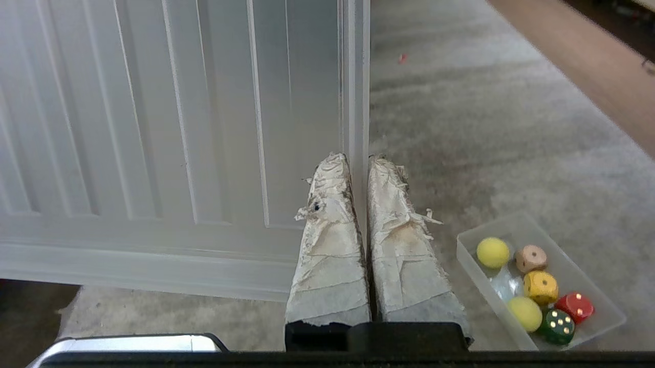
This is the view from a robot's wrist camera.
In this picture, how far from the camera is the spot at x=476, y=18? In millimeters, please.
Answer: approx. 1493mm
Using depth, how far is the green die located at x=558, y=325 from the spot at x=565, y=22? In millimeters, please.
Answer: approx. 1379mm
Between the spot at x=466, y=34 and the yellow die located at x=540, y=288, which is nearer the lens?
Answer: the yellow die located at x=540, y=288
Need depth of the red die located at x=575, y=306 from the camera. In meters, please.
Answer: approx. 0.615m
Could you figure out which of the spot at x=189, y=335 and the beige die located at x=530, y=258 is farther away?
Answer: the beige die located at x=530, y=258
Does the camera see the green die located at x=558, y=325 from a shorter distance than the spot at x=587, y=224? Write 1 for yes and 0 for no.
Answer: 1
